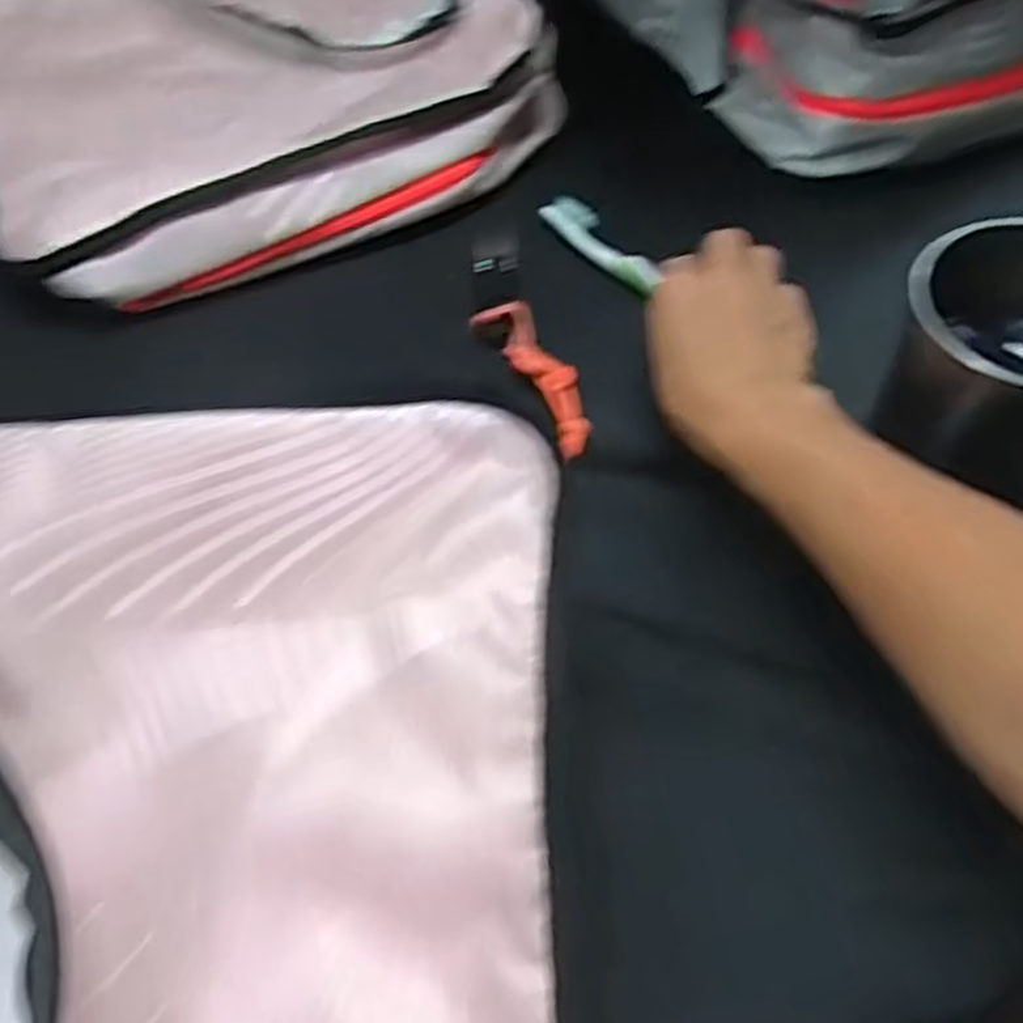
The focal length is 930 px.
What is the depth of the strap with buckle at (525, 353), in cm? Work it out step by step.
Opposite edges: (475, 243), (573, 459)
Physical span ≈ 12.9 cm
Span in pixels = √((573 − 475)² + (459 − 243)²) = 237 px
Distance from the camera = focal length × physical span / span in pixels = 930 × 12.9 / 237 = 50.6 cm
